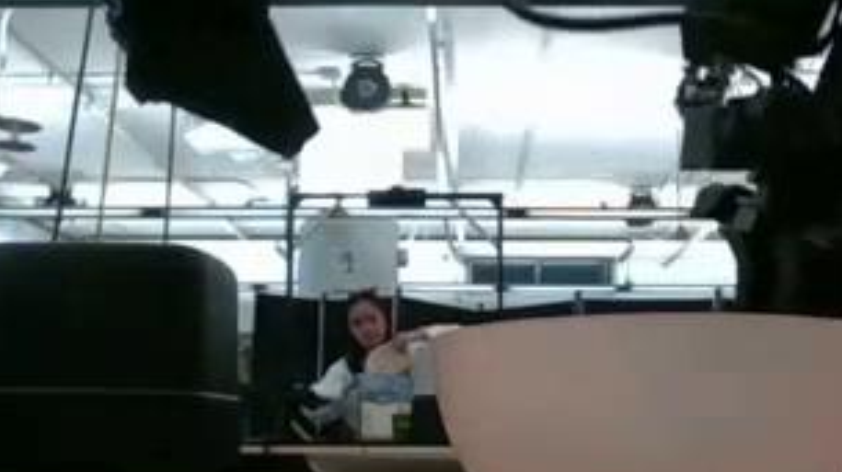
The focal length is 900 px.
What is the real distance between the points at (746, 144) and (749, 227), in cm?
8.0
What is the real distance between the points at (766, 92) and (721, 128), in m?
0.025
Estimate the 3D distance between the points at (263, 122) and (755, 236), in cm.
26.9
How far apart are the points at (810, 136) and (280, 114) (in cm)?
25.0
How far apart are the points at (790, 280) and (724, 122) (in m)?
0.085
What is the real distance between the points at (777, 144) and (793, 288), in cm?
7.3
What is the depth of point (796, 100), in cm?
41.4
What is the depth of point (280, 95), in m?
0.414
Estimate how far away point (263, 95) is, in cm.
41.0
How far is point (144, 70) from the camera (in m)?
0.501
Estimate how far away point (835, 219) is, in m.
0.400
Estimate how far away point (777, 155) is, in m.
0.436
